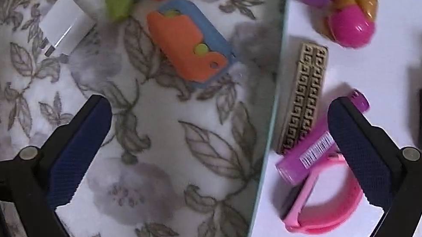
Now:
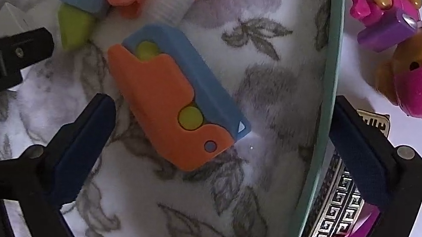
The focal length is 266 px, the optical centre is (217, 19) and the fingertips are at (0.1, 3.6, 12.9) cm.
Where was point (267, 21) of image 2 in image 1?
out of view
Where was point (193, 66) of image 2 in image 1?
[202, 21]
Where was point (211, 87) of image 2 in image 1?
[213, 33]
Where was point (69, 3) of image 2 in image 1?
out of view
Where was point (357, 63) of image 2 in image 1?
[307, 19]
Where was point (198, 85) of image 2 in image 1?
[205, 31]
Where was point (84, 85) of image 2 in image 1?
[125, 45]
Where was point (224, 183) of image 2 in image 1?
[224, 100]
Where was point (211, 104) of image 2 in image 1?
[214, 42]
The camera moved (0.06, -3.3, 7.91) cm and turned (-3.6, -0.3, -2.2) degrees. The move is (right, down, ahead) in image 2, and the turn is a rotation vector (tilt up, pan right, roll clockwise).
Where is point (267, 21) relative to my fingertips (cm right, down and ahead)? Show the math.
Same point in image 1: out of view, so can't triangulate
Depth ≈ 13.9 cm
Right of the camera = (x - centre x) × depth / focal length = (267 - 217) × 13.9 / 266 = 2.6 cm
Down from the camera = (y - centre y) × depth / focal length = (21 - 19) × 13.9 / 266 = 0.1 cm
Offset = (right, down, depth) - fingertips = (2.6, 0.1, 13.9) - (0.1, 3.6, 12.9) = (2.5, -3.5, 1.0) cm
Is that point where the fingertips would close? no
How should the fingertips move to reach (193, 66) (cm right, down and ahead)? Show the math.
Same point in image 1: (202, 21)
Lens distortion: small
Corrected for the turn = (202, 21) rotated by (3.6, 0.3, 2.2) degrees = (204, 4)
Parallax in y = 4 - 66 = -62 px
Pixels from centre = 4 - 19 = -15 px
Depth = (focal length × move down - pixels from centre × move ahead) / parallax = (266 × (-3.3) - (-15) × 7.91) / (-62) = (-877.8 - (-118.65)) / (-62) = -759.15 / (-62) = 12.2 cm
Right of the camera = (x - centre x) × depth / focal length = (193 - 217) × 12.2 / 266 = -1.1 cm
Down from the camera = (y - centre y) × depth / focal length = (66 - 19) × 12.2 / 266 = 2.2 cm
Offset = (right, down, depth) - fingertips = (-1.1, 2.2, 12.2) - (0.1, 3.6, 12.9) = (-1.2, -1.4, -0.7) cm
Is that point where the fingertips would close? maybe
